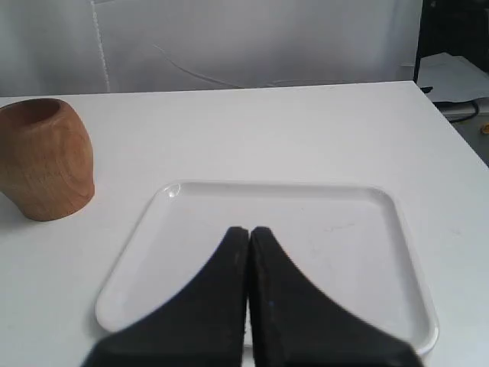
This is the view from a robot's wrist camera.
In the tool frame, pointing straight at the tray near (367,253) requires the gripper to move down.
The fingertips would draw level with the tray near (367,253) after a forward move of 20.2 centimeters.
